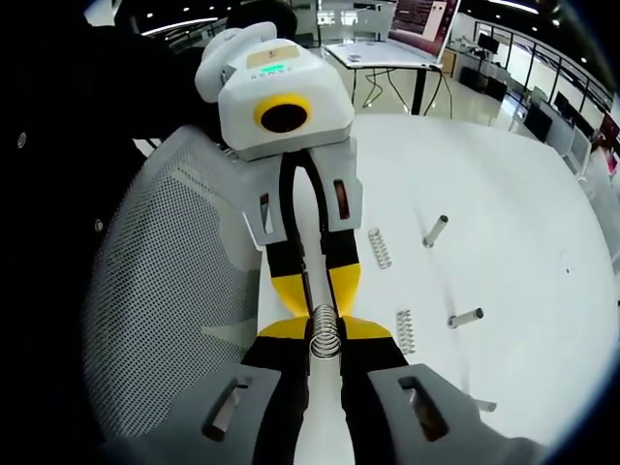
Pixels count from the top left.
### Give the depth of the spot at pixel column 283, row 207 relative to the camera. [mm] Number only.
134

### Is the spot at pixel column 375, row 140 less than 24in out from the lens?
Yep

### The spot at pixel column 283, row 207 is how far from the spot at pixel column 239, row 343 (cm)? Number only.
18.9

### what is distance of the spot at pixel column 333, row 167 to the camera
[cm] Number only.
13.0

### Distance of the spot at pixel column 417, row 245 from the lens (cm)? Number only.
24.9

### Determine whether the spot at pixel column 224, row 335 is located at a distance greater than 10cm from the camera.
Yep

